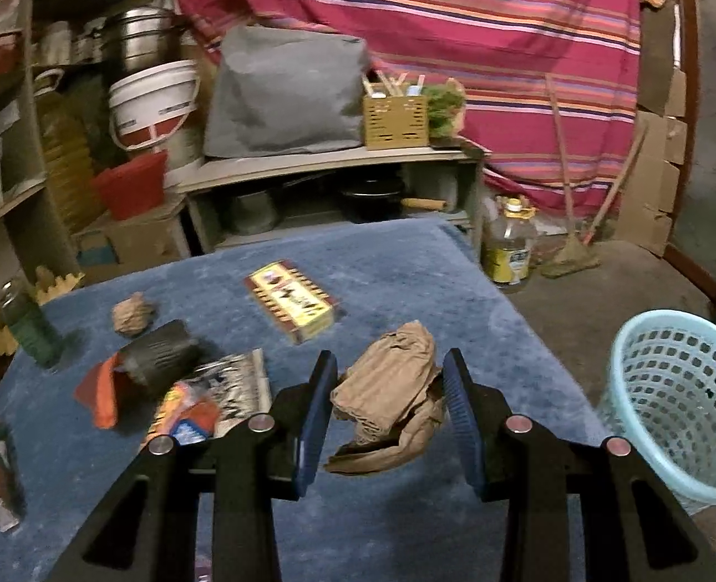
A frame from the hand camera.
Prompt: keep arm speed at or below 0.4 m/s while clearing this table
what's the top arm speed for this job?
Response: 0.4 m/s

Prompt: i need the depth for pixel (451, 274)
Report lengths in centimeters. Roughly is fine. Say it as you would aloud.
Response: thirty-nine centimetres

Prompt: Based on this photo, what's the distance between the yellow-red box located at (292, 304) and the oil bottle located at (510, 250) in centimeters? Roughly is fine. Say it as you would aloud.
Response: ninety-three centimetres

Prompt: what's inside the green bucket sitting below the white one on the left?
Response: that bucket is red, not green

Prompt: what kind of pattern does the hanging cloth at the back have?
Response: multicolored stripes

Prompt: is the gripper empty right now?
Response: no, it's holding a crumpled piece of brown paper.

